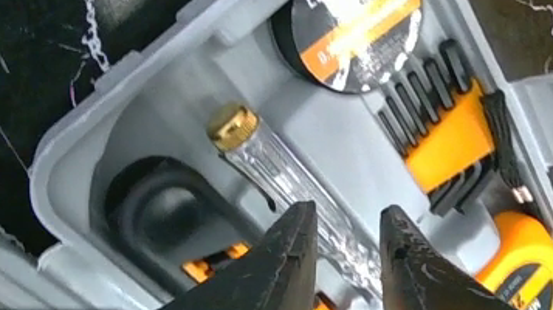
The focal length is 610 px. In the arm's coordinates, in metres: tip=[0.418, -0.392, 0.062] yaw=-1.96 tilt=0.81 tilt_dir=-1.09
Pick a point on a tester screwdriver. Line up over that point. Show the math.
Tester screwdriver: at (267, 163)
Going straight down, the gripper lands at: (294, 187)
Offset right in the image ≈ -0.008 m
Offset up in the image ≈ 0.010 m
Image right, in the arm's axes = (cos(yaw), sin(yaw)) = (cos(-1.96), sin(-1.96)) = (-0.379, -0.925)
Image up, in the arm's axes = (-sin(yaw), cos(yaw)) = (0.925, -0.379)
Move = offset right × image right + offset up × image up = -0.008 × (-0.379, -0.925) + 0.010 × (0.925, -0.379) = (0.012, 0.004) m
New position = tip + move = (0.418, -0.392) + (0.012, 0.004) = (0.430, -0.388) m
Distance to move = √(0.012² + 0.004²) = 0.013 m
Lined up before moving (within 0.02 m)? 0.013 < 0.02, so yes
